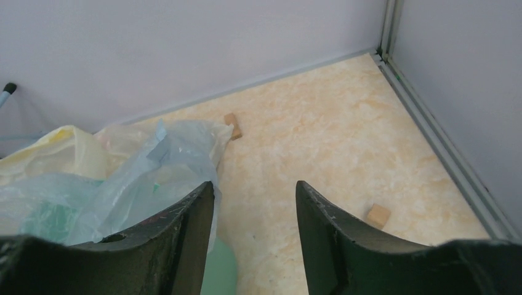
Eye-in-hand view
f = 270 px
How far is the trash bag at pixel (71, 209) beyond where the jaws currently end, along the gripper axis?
5.7 centimeters

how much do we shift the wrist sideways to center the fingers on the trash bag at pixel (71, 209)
left: 20.4 centimeters

